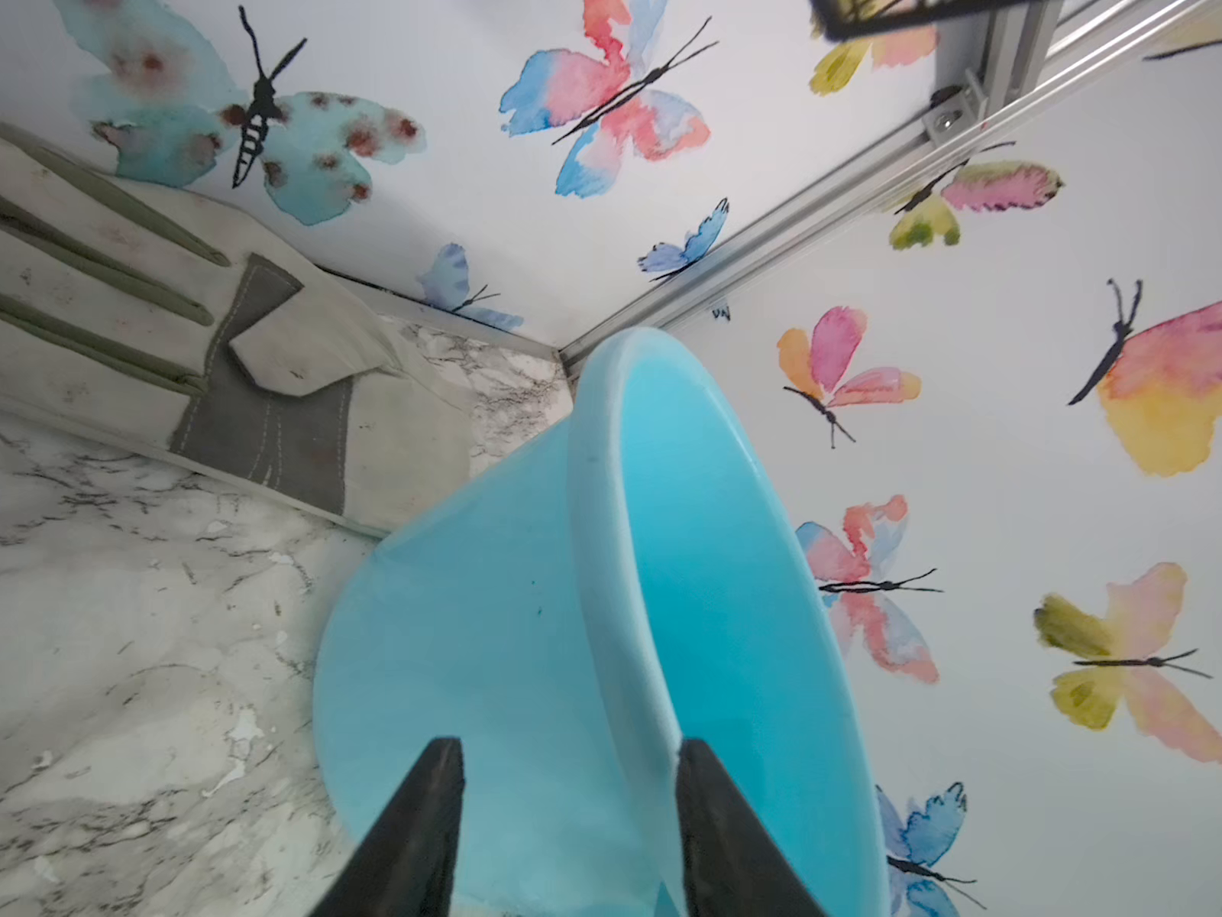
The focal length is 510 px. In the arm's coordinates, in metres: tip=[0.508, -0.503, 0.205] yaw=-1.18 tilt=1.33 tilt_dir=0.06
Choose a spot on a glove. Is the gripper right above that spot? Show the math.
Glove: at (136, 319)
Spot straight below the gripper: (164, 834)
Gap right in the image ≈ -0.090 m
Gap up in the image ≈ 0.159 m
Image right, in the arm's axes = (cos(yaw), sin(yaw)) = (cos(-1.18), sin(-1.18)) = (0.381, -0.925)
Image up, in the arm's axes = (-sin(yaw), cos(yaw)) = (0.925, 0.381)
Move = gap right · image right + gap up · image up = -0.090 · (0.381, -0.925) + 0.159 · (0.925, 0.381) = (0.113, 0.144) m
Goal = tip + move = (0.508, -0.503) + (0.113, 0.144) = (0.621, -0.359) m
Distance to move = √(0.113² + 0.144²) = 0.183 m
Lined up (within 0.02 m)? 0.183 ≥ 0.02, so no
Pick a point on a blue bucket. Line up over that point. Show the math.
Blue bucket: at (589, 616)
Spot straight below the gripper: (164, 834)
Gap right in the image ≈ 0.007 m
Gap up in the image ≈ 0.027 m
Image right, in the arm's axes = (cos(yaw), sin(yaw)) = (cos(-1.18), sin(-1.18)) = (0.381, -0.925)
Image up, in the arm's axes = (-sin(yaw), cos(yaw)) = (0.925, 0.381)
Move = gap right · image right + gap up · image up = 0.007 · (0.381, -0.925) + 0.027 · (0.925, 0.381) = (0.028, 0.004) m
Goal = tip + move = (0.508, -0.503) + (0.028, 0.004) = (0.536, -0.499) m
Distance to move = √(0.028² + 0.004²) = 0.028 m
Lined up already (within 0.02 m)? 0.028 ≥ 0.02, so no
